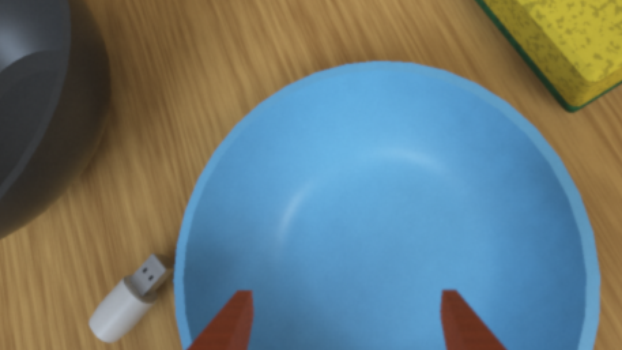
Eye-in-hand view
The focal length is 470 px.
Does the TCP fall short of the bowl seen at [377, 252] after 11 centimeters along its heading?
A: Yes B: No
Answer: B
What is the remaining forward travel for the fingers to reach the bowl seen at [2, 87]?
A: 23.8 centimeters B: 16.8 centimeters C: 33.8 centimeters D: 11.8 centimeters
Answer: D
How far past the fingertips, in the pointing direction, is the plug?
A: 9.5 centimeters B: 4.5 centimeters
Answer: B
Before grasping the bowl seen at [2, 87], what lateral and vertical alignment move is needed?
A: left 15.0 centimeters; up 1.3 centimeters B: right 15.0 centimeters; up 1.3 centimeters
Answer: A
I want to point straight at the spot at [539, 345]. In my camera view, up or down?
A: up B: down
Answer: B
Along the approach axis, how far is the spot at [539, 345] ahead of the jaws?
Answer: 1.2 centimeters.
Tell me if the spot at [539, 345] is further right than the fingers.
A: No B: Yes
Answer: B
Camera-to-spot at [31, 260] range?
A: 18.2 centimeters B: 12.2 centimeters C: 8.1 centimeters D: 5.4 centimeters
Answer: A
